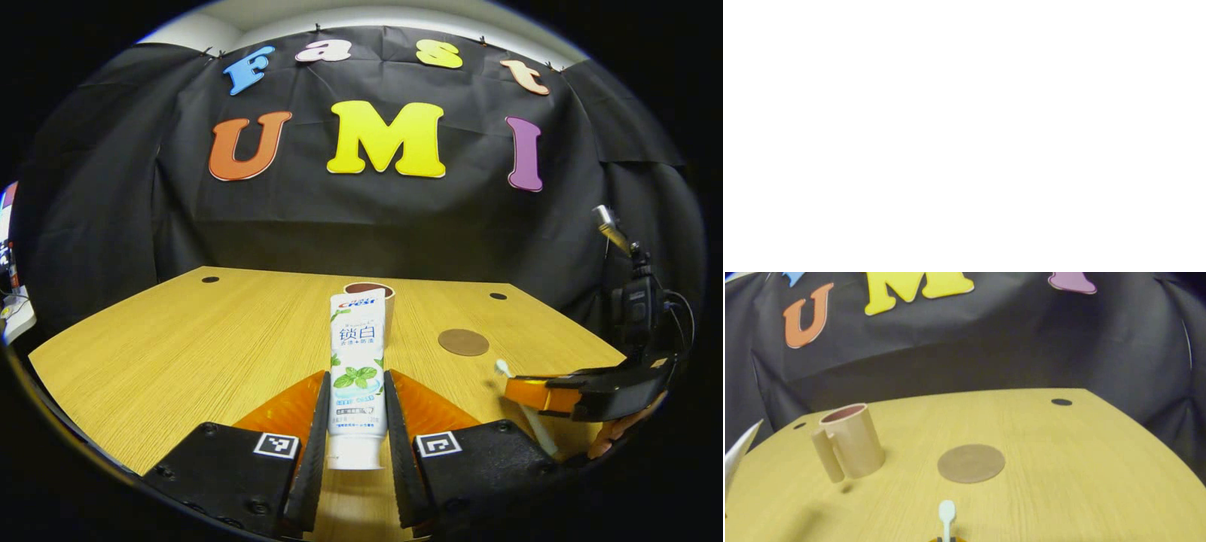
[request] Depth reading at the coaster at 972,462? Give it in cm.
[reply] 27.8 cm
[request] Give me the depth of the cup at 849,440. Give it in cm.
[reply] 24.7 cm
[request] Find the distance between the spot at 906,480 and the camera. Give it in cm.
[reply] 24.8 cm
